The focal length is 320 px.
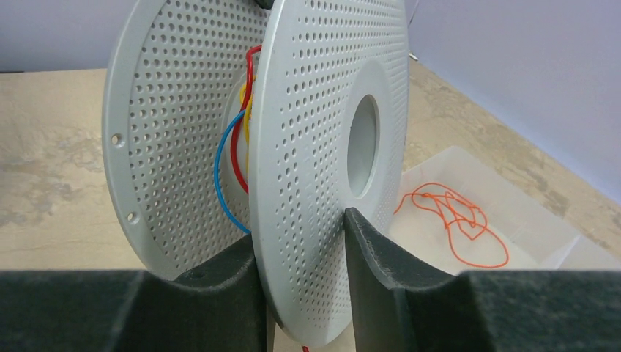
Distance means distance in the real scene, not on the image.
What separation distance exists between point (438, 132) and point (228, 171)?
0.394 m

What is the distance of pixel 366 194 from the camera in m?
0.172

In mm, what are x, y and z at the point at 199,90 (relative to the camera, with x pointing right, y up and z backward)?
(-56, 43, -151)

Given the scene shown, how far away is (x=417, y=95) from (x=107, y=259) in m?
0.512

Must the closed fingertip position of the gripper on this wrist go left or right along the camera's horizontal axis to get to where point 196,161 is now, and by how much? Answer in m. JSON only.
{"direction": "left", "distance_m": 0.058}

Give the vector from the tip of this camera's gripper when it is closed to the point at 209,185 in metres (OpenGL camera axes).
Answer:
(-0.055, 0.013, -0.018)

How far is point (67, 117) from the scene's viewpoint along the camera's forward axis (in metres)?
0.350

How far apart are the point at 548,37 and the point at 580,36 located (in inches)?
1.68

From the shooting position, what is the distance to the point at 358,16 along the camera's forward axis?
0.416 feet

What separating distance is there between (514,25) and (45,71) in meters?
0.734

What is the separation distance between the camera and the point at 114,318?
0.103ft

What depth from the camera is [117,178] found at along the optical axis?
12.9 cm

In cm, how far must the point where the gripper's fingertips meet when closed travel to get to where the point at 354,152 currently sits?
4.3

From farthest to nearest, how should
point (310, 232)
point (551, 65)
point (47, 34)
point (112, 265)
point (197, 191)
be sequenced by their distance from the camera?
1. point (551, 65)
2. point (47, 34)
3. point (112, 265)
4. point (197, 191)
5. point (310, 232)

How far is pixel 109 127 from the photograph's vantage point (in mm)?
124

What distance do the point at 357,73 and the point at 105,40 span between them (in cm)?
47.9

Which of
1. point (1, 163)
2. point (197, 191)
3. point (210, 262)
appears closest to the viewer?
point (210, 262)

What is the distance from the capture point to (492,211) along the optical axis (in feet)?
1.169

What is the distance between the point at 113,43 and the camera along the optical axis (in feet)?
1.507

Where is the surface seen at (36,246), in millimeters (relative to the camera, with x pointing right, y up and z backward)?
(-217, -51, -244)

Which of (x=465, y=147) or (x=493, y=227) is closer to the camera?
(x=493, y=227)

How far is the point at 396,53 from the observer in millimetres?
181

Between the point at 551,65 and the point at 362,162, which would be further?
the point at 551,65

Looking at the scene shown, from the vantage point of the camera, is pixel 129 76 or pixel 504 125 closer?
pixel 129 76

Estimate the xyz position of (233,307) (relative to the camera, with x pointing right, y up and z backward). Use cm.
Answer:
(-1.6, -2.4, -6.0)

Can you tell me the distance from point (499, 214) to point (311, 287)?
31.0cm

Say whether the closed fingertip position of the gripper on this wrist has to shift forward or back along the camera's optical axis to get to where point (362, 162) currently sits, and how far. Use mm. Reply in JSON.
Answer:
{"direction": "forward", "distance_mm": 25}
